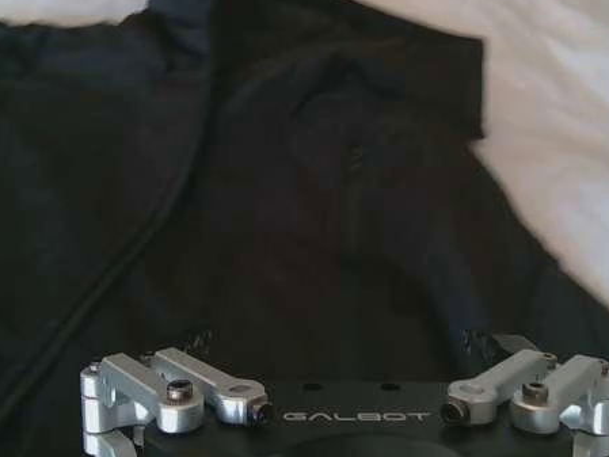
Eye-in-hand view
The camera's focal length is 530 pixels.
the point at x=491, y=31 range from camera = 56cm
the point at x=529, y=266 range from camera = 34cm
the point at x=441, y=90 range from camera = 40cm
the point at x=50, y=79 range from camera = 38cm
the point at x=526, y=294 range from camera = 33cm
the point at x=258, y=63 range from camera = 40cm
